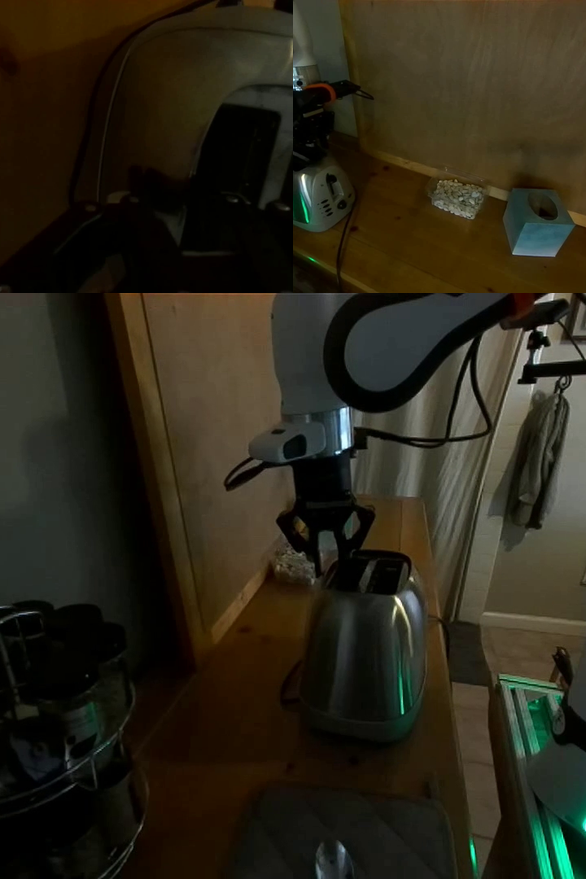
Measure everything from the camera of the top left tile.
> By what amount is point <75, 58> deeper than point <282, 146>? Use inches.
5.0 inches, approximately.
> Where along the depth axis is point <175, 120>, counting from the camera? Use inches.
Point <175, 120> sits about 6.2 inches away.
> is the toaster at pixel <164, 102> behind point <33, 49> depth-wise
No
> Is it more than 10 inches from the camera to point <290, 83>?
No
